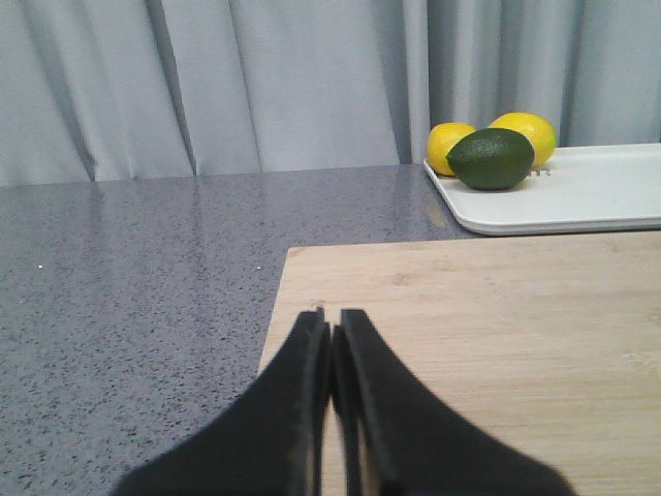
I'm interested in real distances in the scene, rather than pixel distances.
The point at 594,245 lies at a distance from the point at 640,459 of about 207 millimeters.
The camera is separated from the point at 640,459 by 185 millimeters.
The point at 443,338 lies at roughly 264 millimeters from the camera.
